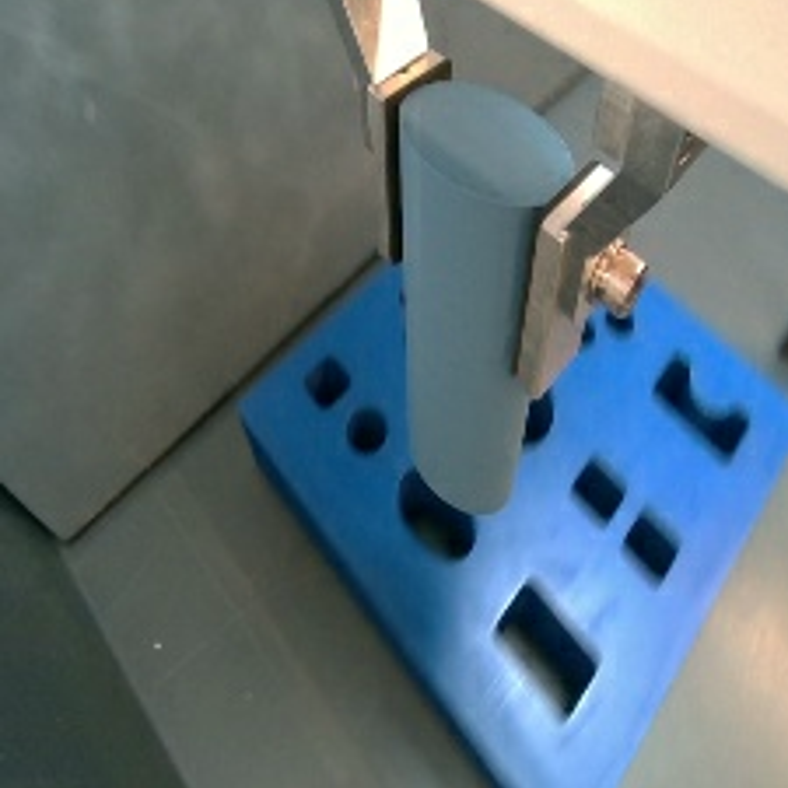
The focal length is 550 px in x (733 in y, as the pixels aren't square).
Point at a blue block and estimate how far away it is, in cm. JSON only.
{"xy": [551, 628], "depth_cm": 27.2}
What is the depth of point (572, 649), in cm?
26.5
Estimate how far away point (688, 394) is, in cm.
31.9
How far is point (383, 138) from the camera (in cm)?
12.7
